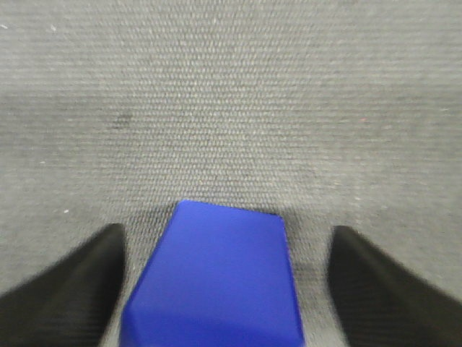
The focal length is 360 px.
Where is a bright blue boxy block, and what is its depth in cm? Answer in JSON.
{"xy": [214, 287], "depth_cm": 9.7}
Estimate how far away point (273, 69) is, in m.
0.137
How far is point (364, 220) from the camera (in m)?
0.149
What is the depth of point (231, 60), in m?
0.138
